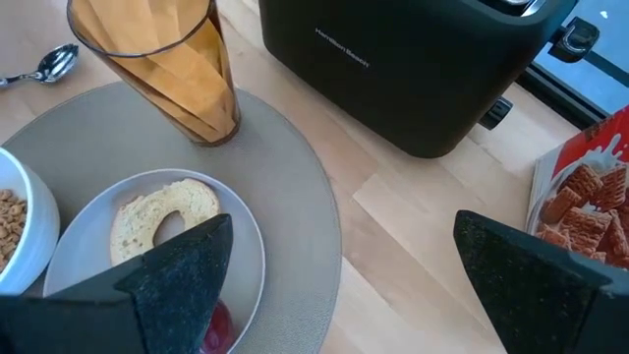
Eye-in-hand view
Given the location of the cereal box at pixel (x=577, y=219), what camera-frame translation (left/right, up/down, forward/back) would bring the red fruit at pixel (x=219, y=338) to it? Report lengths in millimeters.
=> right 273 / up 95 / back 12
I need the bowl at pixel (x=29, y=261) lined up with the gripper without moving the gripper. Should I move it left or right, as it appears in the image?
=> right
In terms of the image's left and right, which way does the bagel at pixel (x=187, y=197) go to reach the cereal box at pixel (x=577, y=219)?
=> right
